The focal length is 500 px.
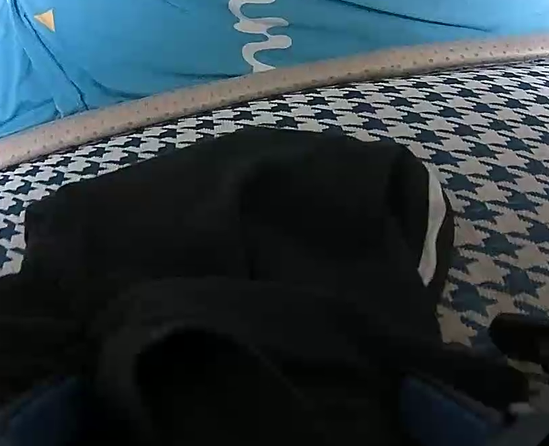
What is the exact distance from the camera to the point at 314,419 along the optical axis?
11.5 cm

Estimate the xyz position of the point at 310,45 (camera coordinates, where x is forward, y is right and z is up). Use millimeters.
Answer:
(360, 28, 133)

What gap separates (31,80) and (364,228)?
285 millimetres

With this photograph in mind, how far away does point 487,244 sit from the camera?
8.23 inches

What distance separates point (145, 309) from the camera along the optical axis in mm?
135

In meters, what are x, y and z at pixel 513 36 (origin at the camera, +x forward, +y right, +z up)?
(0.369, 0.201, 0.159)

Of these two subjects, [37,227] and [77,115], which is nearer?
[37,227]

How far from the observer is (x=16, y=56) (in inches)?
12.73

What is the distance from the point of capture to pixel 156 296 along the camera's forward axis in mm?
140

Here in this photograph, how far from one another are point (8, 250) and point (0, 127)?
14.3cm

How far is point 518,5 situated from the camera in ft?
1.19

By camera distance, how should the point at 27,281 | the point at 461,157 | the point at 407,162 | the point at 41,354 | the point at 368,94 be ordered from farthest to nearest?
the point at 368,94 > the point at 461,157 > the point at 407,162 > the point at 27,281 > the point at 41,354

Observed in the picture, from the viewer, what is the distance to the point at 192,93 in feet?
1.14

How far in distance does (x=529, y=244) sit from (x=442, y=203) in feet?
0.15

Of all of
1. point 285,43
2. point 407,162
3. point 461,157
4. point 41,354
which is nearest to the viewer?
point 41,354

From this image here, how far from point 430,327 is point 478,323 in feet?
0.13

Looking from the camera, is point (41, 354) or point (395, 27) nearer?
point (41, 354)

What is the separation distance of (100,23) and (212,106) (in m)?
0.10

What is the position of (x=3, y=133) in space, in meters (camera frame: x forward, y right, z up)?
(0.341, -0.206, 0.072)

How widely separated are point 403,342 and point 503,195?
0.425 feet

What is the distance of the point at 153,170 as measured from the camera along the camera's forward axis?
0.585 feet

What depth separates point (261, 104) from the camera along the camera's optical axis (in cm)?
33.1

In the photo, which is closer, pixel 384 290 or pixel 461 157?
pixel 384 290
